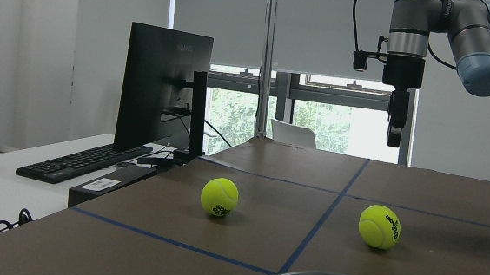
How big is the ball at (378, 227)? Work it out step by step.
Actual span ≈ 6.8 cm
Endpoints: (365, 241), (394, 212)
Span in the image = sqrt((394 - 365)^2 + (241 - 212)^2) = 41 px
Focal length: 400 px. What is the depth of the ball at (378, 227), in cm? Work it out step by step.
Depth = focal length * actual span / span in the image = 400 * 6.8 / 41 = 66.3 cm
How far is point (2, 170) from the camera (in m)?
1.114
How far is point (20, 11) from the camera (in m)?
2.234
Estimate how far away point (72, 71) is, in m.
2.163
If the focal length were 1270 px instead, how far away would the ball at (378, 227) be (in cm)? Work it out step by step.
Depth = focal length * actual span / span in the image = 1270 * 6.8 / 41 = 210.6 cm
